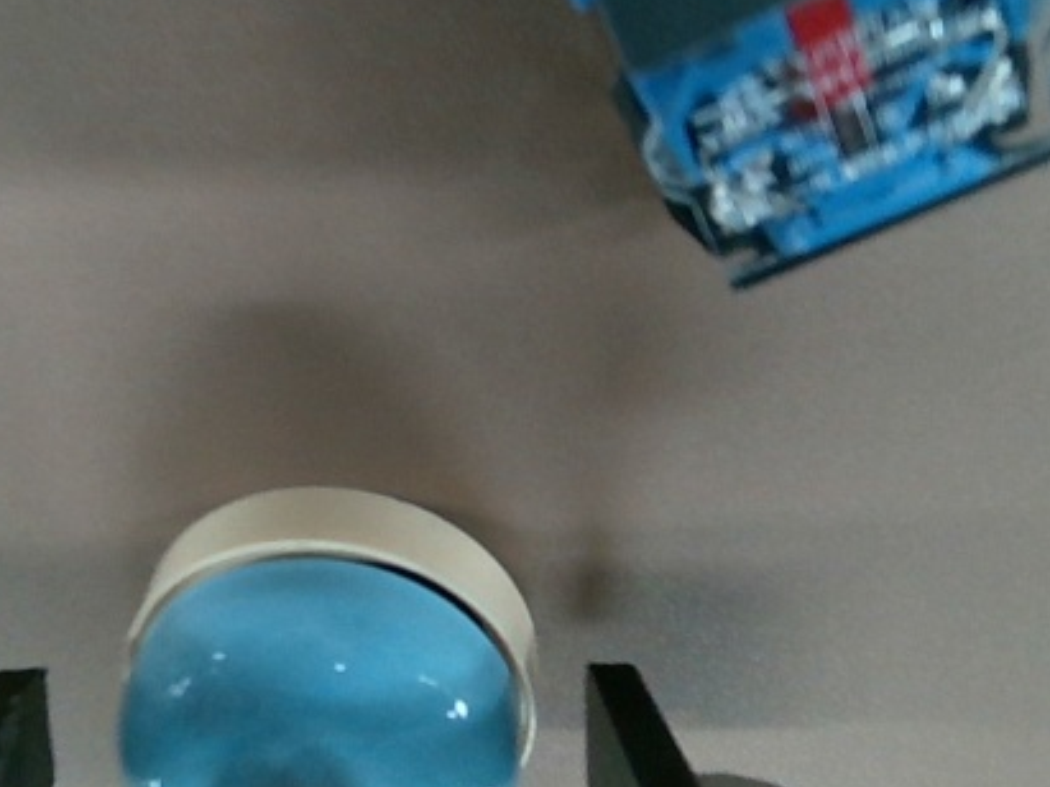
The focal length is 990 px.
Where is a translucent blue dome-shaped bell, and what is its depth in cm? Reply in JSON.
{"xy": [328, 716], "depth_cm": 12.3}
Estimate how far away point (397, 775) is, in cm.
12.3
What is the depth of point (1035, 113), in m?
0.09
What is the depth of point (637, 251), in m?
0.13
